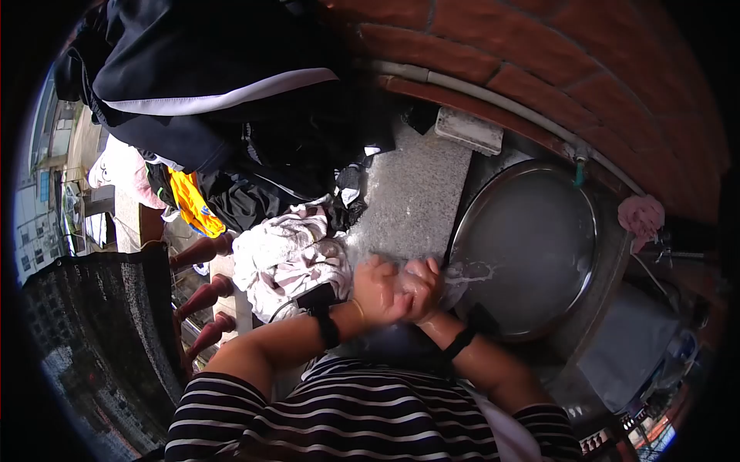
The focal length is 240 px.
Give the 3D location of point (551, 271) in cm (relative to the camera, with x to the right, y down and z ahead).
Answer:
(45.1, 11.1, 48.2)

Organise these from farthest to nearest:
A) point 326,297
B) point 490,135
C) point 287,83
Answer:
point 490,135 → point 326,297 → point 287,83

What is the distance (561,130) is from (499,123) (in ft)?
0.438

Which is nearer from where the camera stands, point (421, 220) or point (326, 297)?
point (326, 297)

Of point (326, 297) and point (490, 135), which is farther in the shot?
point (490, 135)

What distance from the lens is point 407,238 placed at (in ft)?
1.504

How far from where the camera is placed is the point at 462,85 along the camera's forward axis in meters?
0.311

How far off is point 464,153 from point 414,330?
36.0cm

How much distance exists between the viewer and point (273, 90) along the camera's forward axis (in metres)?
0.184

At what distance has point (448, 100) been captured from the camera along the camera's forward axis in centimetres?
34.1

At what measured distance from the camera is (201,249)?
0.787 m

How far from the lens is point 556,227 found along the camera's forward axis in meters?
0.467

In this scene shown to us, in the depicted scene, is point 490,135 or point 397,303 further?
point 490,135

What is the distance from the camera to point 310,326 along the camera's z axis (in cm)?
32.8

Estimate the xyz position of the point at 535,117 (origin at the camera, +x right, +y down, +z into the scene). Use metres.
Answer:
(0.272, -0.191, 0.306)

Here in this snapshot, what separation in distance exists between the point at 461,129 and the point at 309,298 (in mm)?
404

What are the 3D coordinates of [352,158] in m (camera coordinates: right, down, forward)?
(-0.046, -0.133, 0.441)

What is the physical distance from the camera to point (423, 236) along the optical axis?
45.6 cm

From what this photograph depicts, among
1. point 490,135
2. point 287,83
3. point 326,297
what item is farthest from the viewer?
point 490,135

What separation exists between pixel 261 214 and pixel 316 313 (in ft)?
0.609

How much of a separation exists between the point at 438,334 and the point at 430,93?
0.417 metres

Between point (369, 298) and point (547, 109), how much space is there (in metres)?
0.451

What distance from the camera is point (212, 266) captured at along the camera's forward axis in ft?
3.286
